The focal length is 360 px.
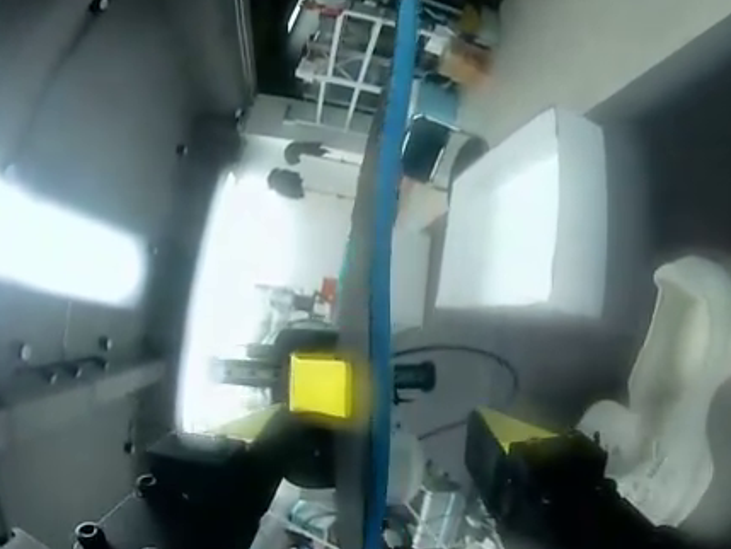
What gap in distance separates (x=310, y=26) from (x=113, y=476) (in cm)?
671.3

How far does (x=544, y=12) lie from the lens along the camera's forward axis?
1.806 m

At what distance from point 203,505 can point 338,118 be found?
5410 millimetres

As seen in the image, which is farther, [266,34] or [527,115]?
[266,34]

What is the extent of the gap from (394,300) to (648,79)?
3.017 ft

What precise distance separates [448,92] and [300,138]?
7.636 feet

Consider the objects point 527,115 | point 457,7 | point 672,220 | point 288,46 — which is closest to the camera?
point 672,220

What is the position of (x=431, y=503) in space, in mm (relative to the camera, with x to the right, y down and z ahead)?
(358, 1286, 1700)

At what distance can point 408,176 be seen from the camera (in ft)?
5.659

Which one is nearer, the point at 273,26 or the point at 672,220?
the point at 672,220

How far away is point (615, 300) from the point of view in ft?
1.233

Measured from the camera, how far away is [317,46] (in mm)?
3674

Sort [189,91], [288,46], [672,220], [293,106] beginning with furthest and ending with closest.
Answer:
[293,106], [288,46], [189,91], [672,220]

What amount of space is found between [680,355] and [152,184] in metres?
4.733

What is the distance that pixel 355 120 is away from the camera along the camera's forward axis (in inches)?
193.95

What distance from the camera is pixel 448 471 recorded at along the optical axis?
70.9 centimetres

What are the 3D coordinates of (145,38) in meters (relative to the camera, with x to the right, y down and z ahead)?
(-2.142, -2.251, 2.416)

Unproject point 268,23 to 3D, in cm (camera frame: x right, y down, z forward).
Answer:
(-136.5, -341.2, 390.5)

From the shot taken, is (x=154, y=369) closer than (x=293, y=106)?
Yes

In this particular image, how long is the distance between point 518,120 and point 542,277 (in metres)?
2.168

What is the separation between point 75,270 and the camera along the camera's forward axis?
98.48 inches

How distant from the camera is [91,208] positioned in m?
2.676

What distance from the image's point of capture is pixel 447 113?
11.115 ft
